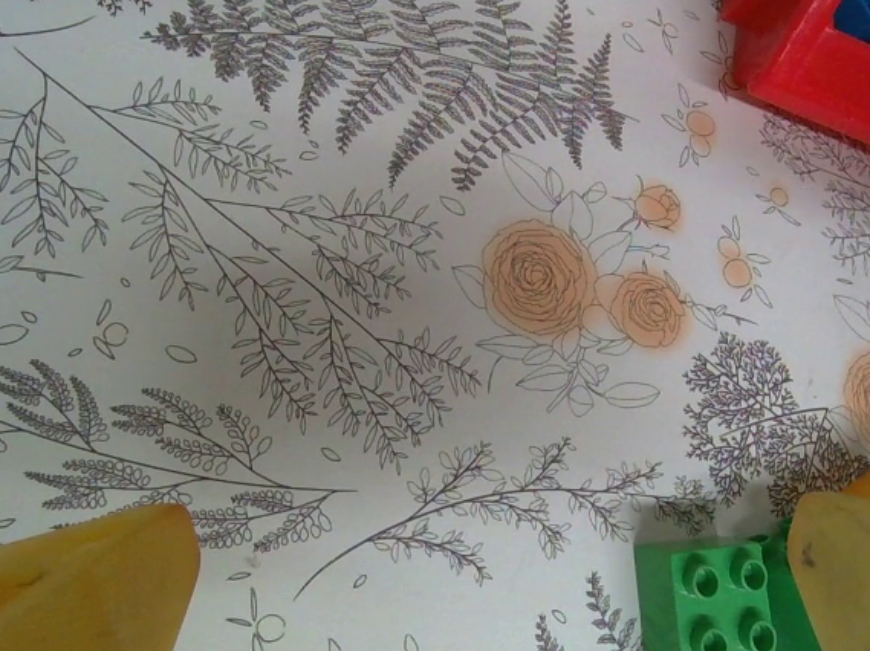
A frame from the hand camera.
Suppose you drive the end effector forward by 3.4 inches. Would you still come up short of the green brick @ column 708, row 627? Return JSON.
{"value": false}
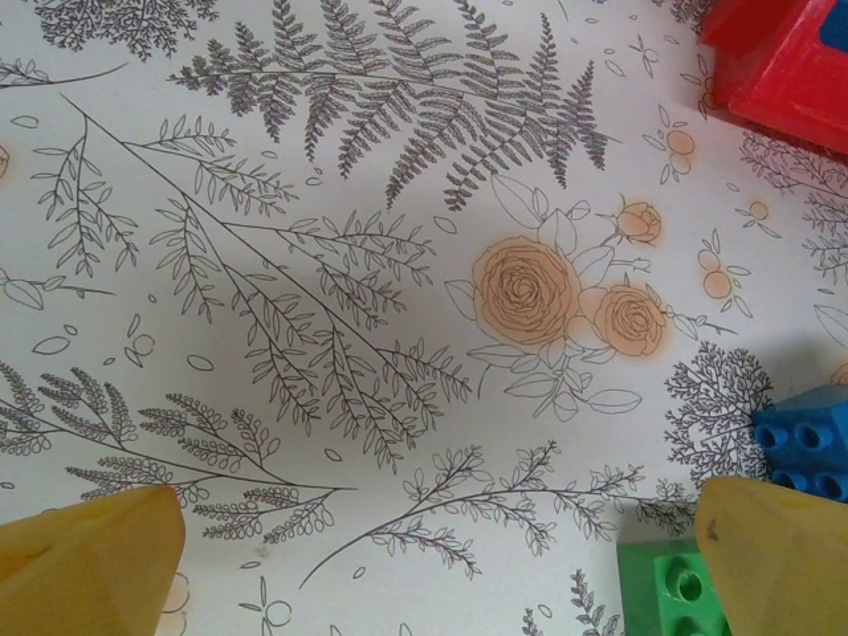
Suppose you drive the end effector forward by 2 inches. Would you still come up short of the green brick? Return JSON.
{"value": false}
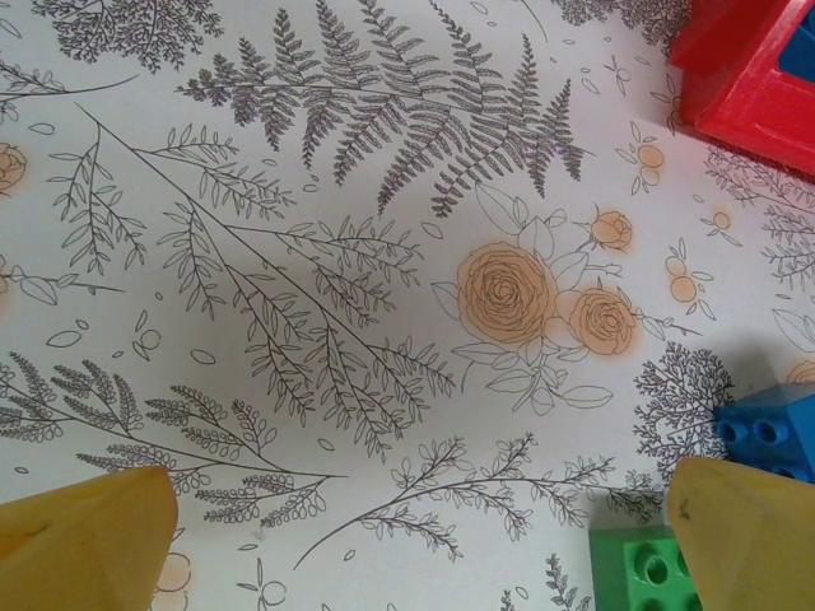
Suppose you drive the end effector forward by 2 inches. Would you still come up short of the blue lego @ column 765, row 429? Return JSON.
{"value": true}
